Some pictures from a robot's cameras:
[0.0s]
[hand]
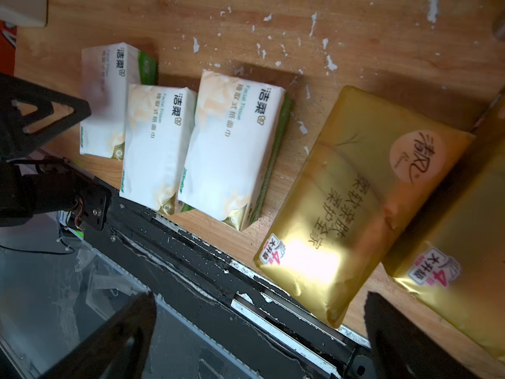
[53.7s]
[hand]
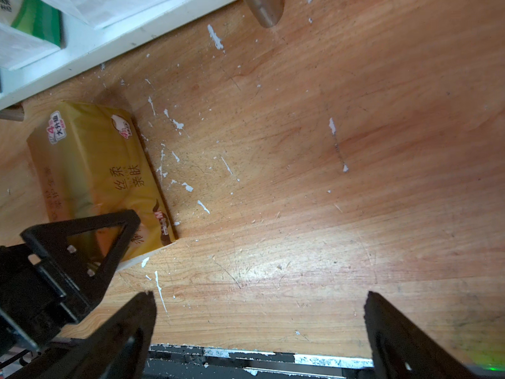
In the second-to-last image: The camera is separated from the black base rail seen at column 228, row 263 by 0.288 meters.
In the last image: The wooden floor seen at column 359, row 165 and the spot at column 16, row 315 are 0.249 meters apart.
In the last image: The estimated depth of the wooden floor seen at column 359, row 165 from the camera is 0.163 meters.
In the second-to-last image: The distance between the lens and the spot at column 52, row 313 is 0.488 meters.
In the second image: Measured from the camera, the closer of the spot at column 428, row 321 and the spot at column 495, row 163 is the spot at column 495, row 163.
